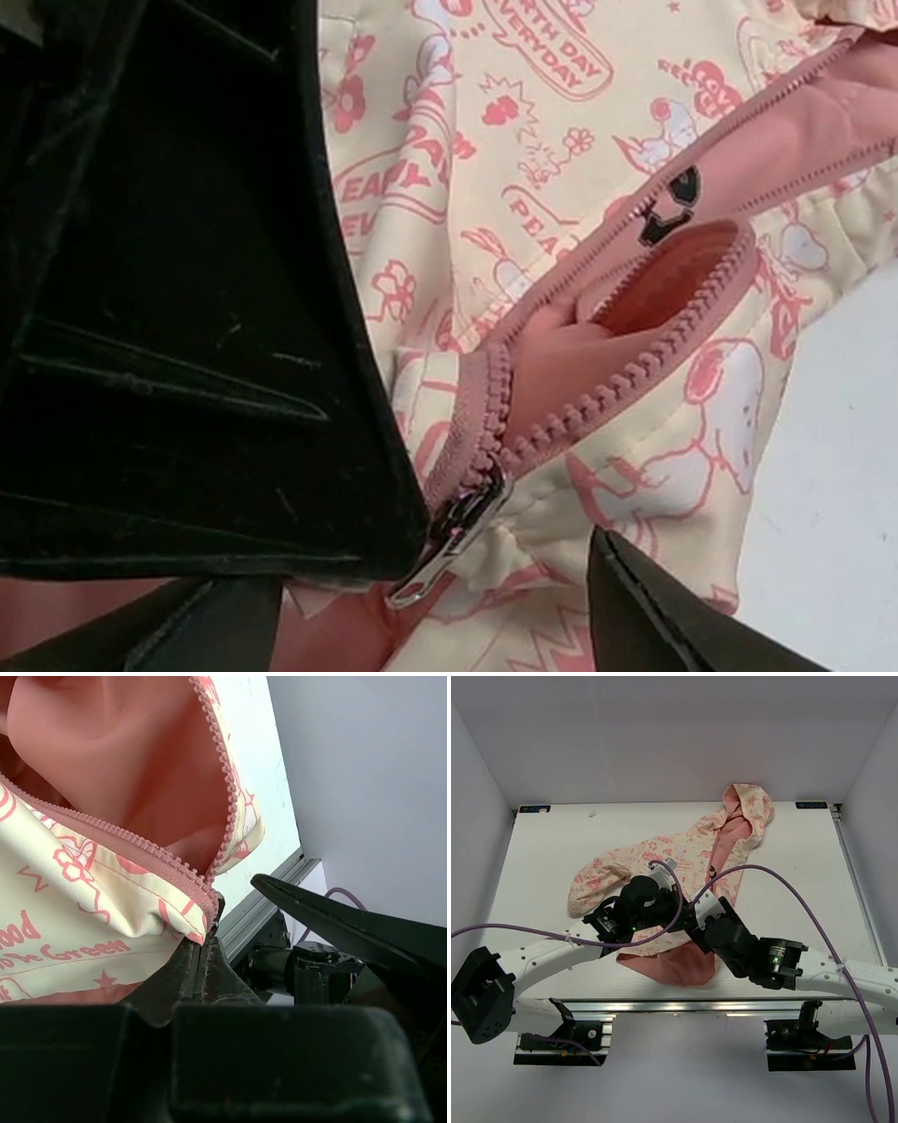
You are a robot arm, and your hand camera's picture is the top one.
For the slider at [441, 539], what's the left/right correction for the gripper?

right by 2 mm

